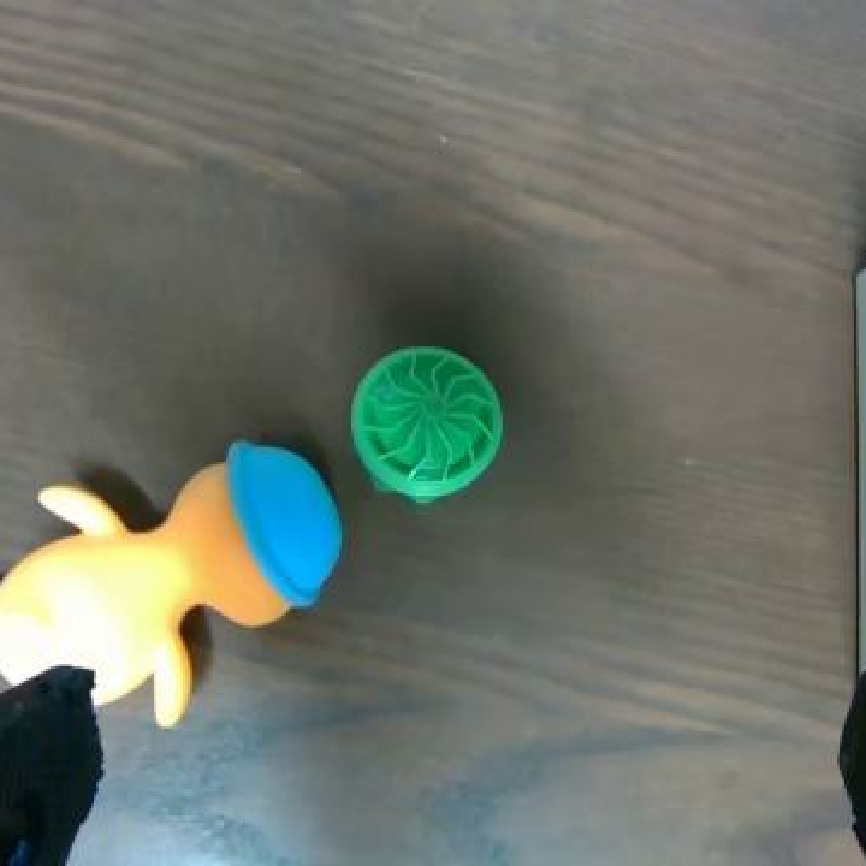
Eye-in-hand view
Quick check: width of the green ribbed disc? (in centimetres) 5.1 centimetres.
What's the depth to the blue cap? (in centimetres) 23.0 centimetres.
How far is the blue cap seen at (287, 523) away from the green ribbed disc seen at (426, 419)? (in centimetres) 6.0 centimetres.
